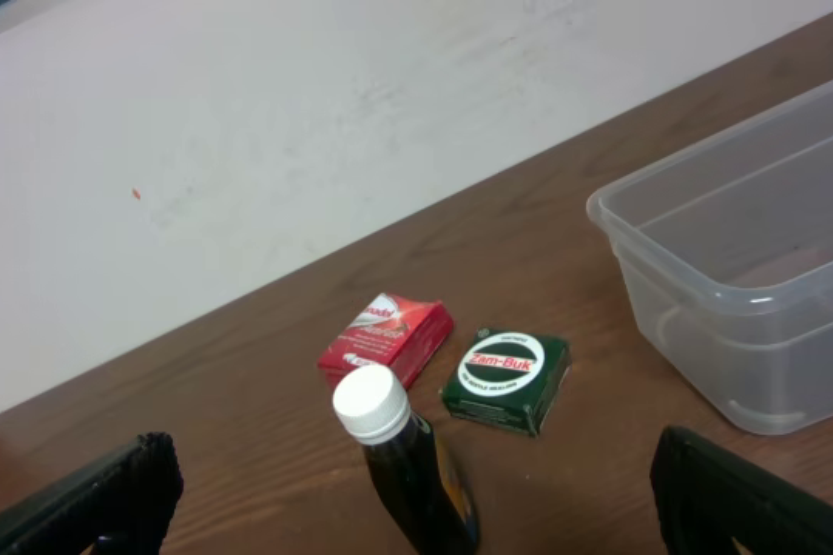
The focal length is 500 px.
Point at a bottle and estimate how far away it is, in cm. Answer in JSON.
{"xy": [418, 484], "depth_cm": 22.1}
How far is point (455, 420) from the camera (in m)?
0.335
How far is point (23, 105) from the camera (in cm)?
52.8
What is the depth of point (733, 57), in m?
0.619
